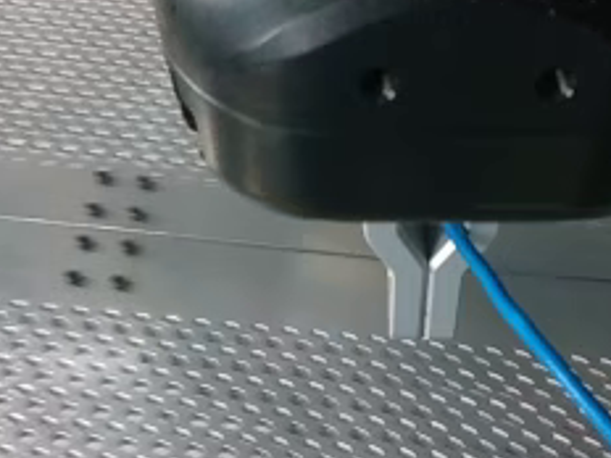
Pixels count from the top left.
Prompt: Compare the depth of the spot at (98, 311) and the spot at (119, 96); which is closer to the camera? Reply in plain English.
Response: Between the spot at (98, 311) and the spot at (119, 96), the one closer to the camera is the spot at (98, 311).

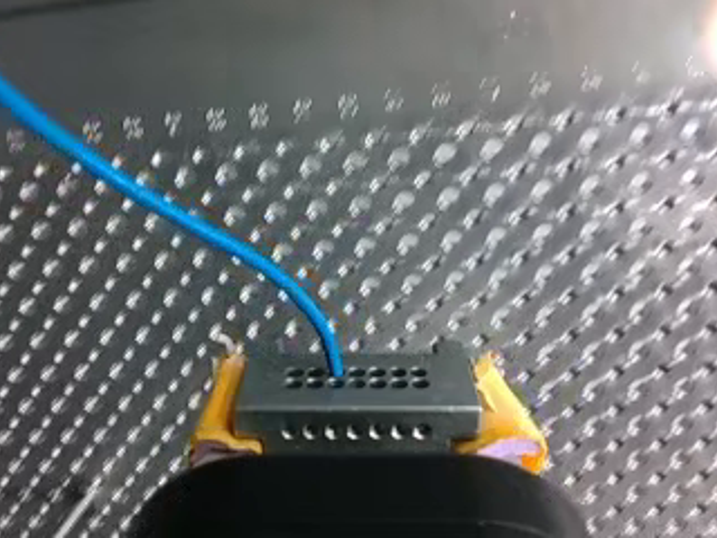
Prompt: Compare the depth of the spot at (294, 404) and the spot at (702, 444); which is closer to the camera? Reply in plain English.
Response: Between the spot at (294, 404) and the spot at (702, 444), the one closer to the camera is the spot at (294, 404).

